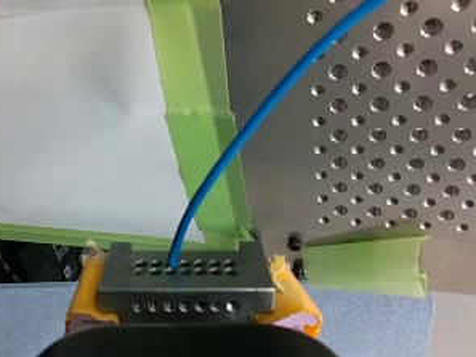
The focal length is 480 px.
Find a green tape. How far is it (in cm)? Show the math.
Location: (374, 268)
Endpoints: (305, 267), (420, 267)
Size in the image = 420 − 305 = 115 px
Real size ≈ 7.5 cm
Distance = focal length × real size / size in the image = 480 × 7.5 / 115 = 31.3 cm
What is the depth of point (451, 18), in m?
0.210
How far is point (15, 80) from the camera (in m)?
0.327
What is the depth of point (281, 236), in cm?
34.7
